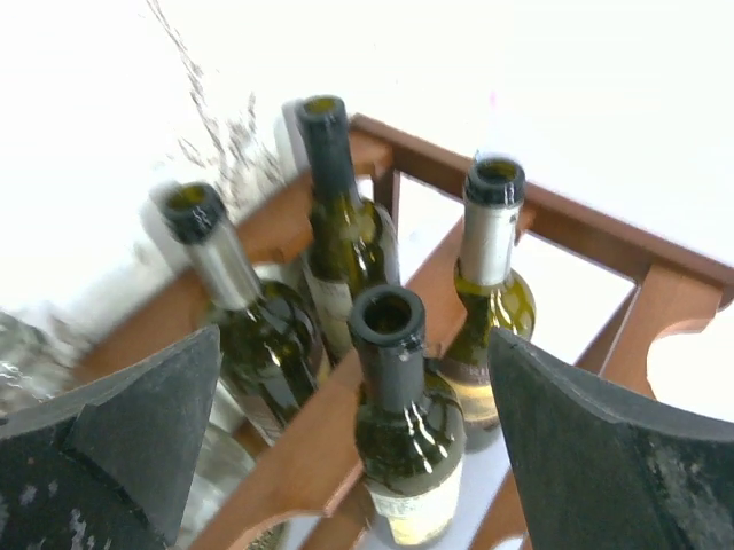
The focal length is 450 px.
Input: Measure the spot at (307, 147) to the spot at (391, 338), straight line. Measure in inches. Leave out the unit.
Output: 6
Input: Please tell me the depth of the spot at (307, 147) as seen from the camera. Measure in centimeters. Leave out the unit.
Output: 27
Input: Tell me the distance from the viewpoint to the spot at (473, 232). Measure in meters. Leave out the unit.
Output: 0.23
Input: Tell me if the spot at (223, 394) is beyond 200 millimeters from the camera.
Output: Yes
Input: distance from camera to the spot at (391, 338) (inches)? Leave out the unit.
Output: 6
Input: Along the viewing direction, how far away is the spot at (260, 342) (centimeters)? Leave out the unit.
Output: 28
